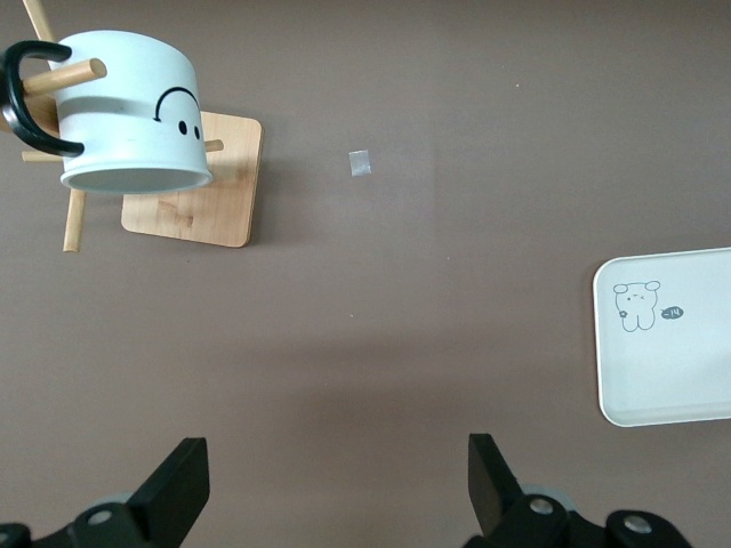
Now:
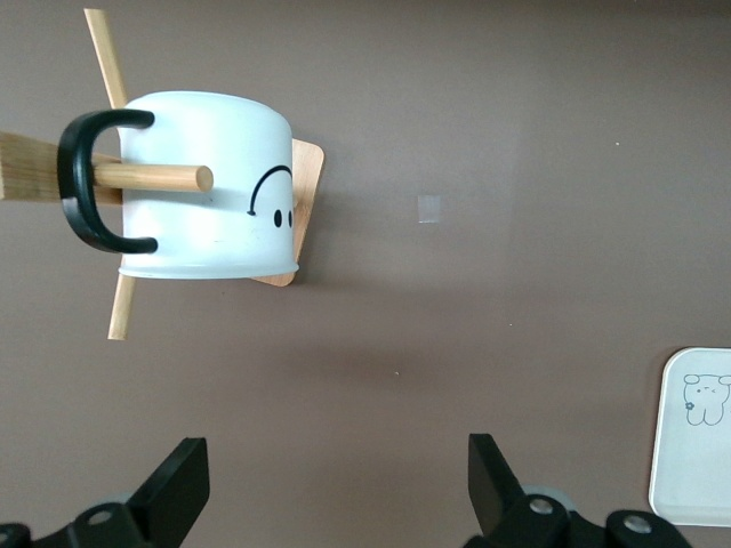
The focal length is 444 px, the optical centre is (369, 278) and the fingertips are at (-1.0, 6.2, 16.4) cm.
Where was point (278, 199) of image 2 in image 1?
[181, 113]
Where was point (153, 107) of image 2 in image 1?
[70, 43]
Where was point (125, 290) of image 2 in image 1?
[74, 208]
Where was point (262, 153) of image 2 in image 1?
[162, 74]
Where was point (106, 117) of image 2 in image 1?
[28, 44]
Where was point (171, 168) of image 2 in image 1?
[75, 66]
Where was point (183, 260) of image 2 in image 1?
[105, 156]
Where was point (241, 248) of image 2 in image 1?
[152, 145]
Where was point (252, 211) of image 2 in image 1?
[158, 118]
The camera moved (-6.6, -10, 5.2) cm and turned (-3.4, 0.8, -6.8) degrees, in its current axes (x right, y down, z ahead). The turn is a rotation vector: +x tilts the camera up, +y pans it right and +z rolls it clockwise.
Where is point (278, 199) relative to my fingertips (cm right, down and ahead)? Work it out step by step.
In image 1: (181, 113)
Lens distortion: small
With the camera's turn undone = (181, 113) rotated by (3.4, -0.8, 6.8) degrees = (192, 59)
Shift in y = 59 - 199 = -140 px
Pixels from centre = 59 - 278 = -219 px
Depth = (focal length · move down - pixels from centre · move ahead) / shift = (444 · (-10) - (-219) · 5.2) / (-140) = (-4440 - (-1138.8)) / (-140) = -3301.2 / (-140) = 23.6 cm
Right of the camera = (x - centre x) · depth / focal length = (278 - 369) · 23.6 / 444 = -4.8 cm
Down from the camera = (y - centre y) · depth / focal length = (199 - 278) · 23.6 / 444 = -4.2 cm
From the fingertips = (right, down, depth) - fingertips = (-4.8, -4.2, 23.6) - (-1.0, 6.2, 16.4) = (-3.8, -10.4, 7.2) cm
Is that point where the fingertips would close? no
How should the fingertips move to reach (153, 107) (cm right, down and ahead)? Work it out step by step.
In image 1: (70, 43)
Lens distortion: small
With the camera's turn undone = (70, 43) rotated by (3.4, -0.8, 6.8) degrees = (83, -31)
Shift in y = -31 - 107 = -138 px
Pixels from centre = -31 - 278 = -309 px
Depth = (focal length · move down - pixels from centre · move ahead) / shift = (444 · (-10) - (-309) · 5.2) / (-138) = (-4440 - (-1606.8)) / (-138) = -2833.2 / (-138) = 20.5 cm
Right of the camera ≈ -10.1 cm
Down from the camera ≈ -8.0 cm
From the fingertips = (right, down, depth) - fingertips = (-10.1, -8.0, 20.5) - (-1.0, 6.2, 16.4) = (-9.1, -14.2, 4.1) cm
Is that point where the fingertips would close? no
